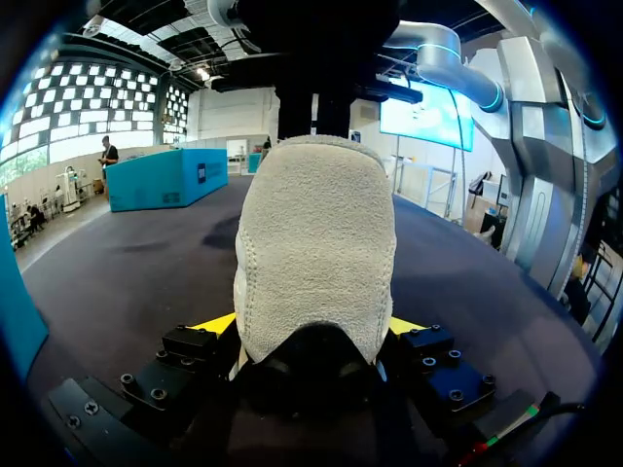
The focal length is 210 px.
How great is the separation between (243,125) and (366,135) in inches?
140.74

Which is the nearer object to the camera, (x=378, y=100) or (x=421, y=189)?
(x=378, y=100)

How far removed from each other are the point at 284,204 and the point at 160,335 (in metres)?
0.138

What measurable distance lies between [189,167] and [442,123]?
2.180m

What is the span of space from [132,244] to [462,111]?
8.546 feet

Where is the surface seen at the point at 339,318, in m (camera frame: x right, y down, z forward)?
(0.011, 0.029, 0.070)

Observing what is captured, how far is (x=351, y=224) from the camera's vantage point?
0.232ft

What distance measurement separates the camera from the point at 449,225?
0.403 m

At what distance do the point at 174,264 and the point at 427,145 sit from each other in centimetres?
392.6

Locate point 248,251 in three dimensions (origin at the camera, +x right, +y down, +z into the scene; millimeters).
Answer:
(-23, 5, 73)

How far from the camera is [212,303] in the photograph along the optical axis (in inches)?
6.07

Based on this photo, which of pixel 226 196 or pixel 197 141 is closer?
pixel 226 196

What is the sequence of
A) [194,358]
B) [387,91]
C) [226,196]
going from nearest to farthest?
[194,358] < [387,91] < [226,196]

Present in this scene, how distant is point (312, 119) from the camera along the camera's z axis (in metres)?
0.113

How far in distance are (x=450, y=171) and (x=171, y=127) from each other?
700.9 cm

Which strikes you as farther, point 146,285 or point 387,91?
point 146,285

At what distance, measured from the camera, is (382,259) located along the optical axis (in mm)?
74

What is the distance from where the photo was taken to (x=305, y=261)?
71mm

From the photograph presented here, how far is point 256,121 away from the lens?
5262 mm

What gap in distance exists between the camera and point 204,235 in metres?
0.279

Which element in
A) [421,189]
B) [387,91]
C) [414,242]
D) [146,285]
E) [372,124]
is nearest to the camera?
[387,91]

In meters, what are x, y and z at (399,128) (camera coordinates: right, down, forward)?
(0.851, -1.040, 1.626)

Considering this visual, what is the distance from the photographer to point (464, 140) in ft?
4.973
